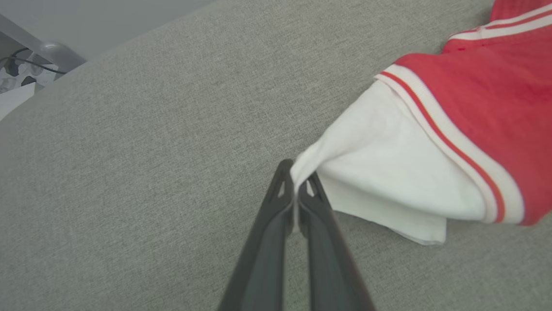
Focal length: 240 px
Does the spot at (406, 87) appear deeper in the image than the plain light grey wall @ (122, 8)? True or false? false
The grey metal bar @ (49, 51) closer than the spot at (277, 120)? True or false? false
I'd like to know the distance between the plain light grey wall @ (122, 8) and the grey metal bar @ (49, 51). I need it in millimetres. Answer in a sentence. The plain light grey wall @ (122, 8) and the grey metal bar @ (49, 51) are 164mm apart.
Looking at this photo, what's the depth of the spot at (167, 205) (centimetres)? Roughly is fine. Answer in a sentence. From the viewpoint of this photo, the spot at (167, 205) is 18cm away.
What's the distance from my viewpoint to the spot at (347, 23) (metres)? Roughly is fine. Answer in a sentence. The camera is separated from the spot at (347, 23) by 0.20m.
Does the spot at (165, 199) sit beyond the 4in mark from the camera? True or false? true
